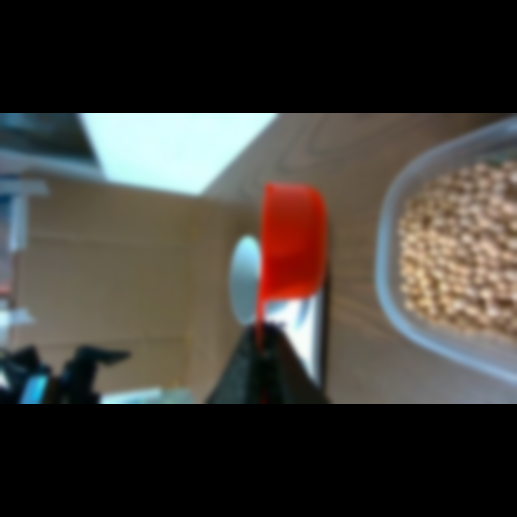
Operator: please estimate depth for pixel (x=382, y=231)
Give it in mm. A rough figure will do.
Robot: 181
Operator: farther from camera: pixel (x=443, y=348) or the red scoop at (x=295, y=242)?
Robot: pixel (x=443, y=348)
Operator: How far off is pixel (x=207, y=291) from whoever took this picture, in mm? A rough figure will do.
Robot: 882
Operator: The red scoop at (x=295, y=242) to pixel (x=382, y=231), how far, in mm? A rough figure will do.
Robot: 109
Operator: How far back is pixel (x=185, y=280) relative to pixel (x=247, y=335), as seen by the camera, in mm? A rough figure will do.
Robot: 1019
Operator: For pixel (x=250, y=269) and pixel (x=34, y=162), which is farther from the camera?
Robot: pixel (x=34, y=162)
